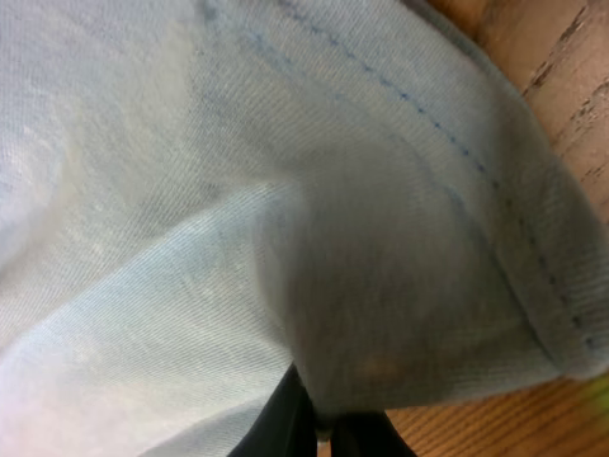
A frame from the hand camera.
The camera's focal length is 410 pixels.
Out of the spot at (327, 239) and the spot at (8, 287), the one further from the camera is the spot at (8, 287).
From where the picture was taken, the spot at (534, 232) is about 7.9 centimeters away.
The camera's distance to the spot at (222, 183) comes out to 9.2 centimeters.
